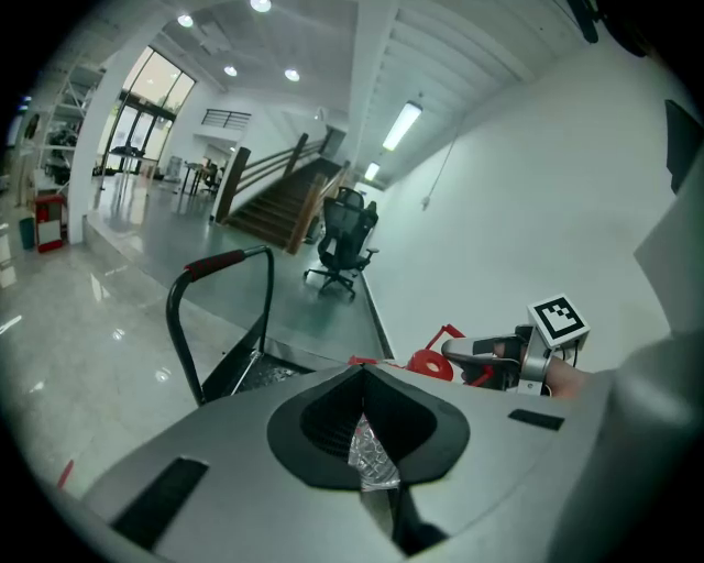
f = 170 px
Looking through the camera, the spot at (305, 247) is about 324.9 cm away.
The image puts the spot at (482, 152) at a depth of 93.3 cm.
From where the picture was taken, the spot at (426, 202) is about 161.5 cm away.
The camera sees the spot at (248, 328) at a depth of 90.7 cm.
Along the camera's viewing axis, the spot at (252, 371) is 77.9 cm out.
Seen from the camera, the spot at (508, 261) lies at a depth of 60.8 cm.
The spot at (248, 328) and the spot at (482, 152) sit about 213.8 cm from each other.
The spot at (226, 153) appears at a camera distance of 419.1 cm.
